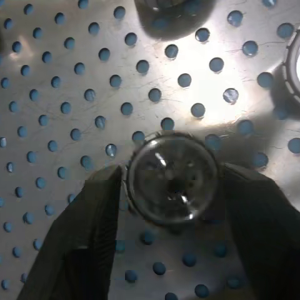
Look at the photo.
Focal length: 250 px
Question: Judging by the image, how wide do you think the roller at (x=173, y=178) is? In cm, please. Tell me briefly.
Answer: 3.8 centimetres, roughly.

